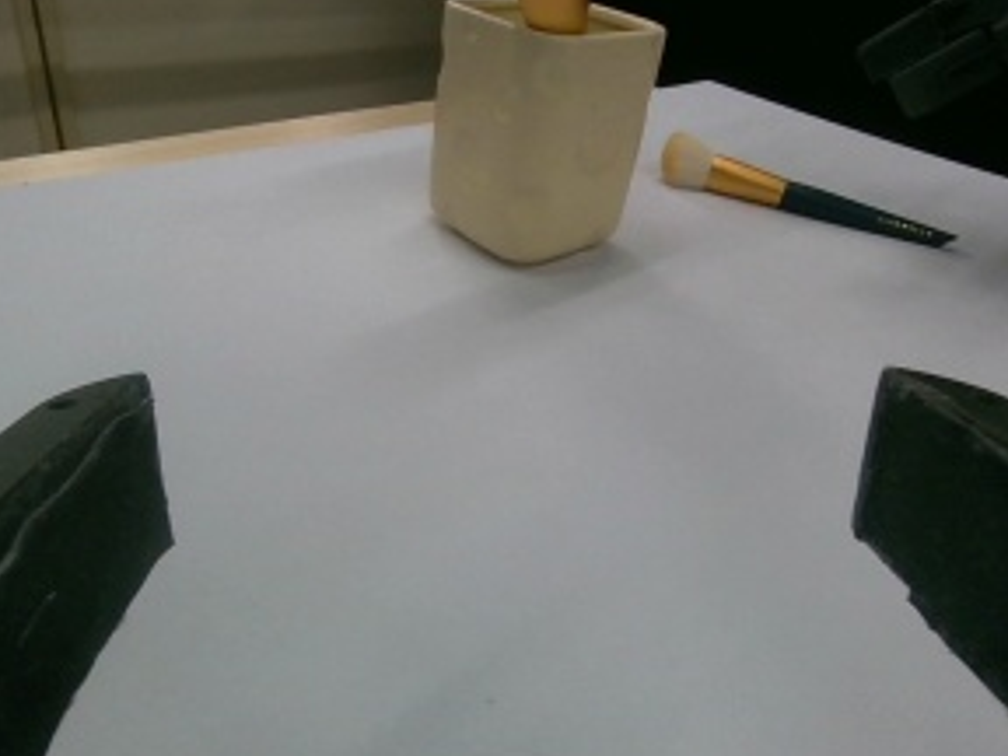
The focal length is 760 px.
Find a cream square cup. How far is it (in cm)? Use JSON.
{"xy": [544, 96], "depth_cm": 31.6}
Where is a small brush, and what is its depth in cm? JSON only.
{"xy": [694, 169], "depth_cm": 47.0}
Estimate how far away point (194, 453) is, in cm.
24.4
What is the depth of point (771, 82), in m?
0.971
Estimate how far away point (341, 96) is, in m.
1.777
